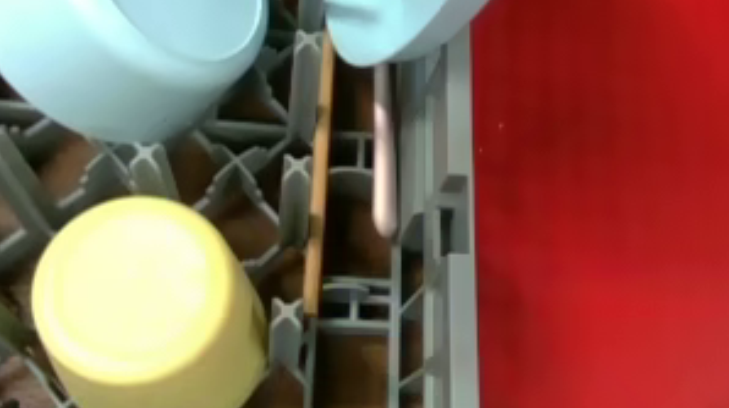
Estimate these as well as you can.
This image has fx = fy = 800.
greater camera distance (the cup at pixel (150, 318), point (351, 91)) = point (351, 91)
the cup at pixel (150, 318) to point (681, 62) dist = 33 centimetres
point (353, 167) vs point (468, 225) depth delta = 11 centimetres
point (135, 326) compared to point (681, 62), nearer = point (135, 326)
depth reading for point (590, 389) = 36 centimetres
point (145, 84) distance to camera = 29 centimetres
